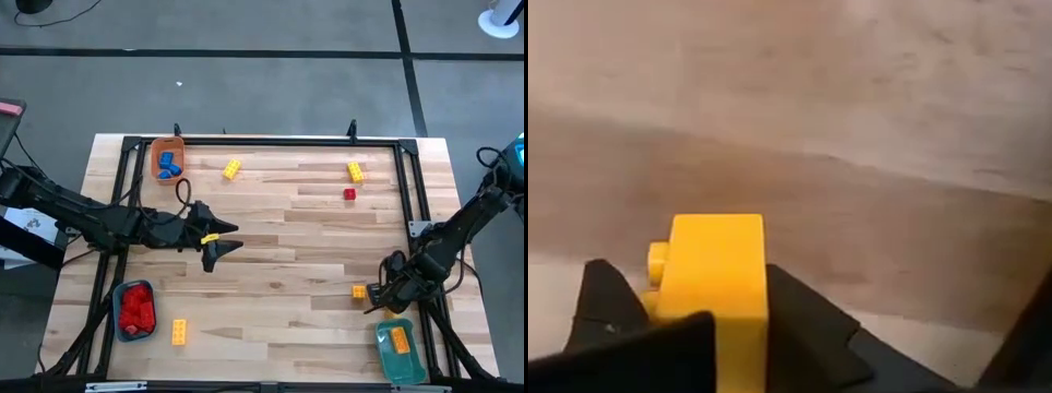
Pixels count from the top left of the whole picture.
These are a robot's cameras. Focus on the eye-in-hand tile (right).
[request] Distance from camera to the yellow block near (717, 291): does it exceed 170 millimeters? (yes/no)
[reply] no
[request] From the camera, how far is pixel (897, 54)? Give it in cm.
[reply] 11.3
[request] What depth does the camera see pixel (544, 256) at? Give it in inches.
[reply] 5.2
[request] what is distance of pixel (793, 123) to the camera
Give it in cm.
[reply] 11.9
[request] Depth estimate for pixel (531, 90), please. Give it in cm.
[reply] 10.8
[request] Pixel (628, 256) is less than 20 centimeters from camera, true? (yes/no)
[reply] yes
